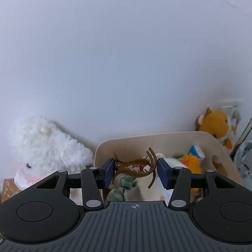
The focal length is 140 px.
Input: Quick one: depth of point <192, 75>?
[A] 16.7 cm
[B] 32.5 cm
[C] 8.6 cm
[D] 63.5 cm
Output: B
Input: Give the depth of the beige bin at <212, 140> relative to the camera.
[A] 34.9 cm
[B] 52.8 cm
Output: A
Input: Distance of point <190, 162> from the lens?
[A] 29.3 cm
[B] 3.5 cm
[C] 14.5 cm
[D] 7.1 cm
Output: A
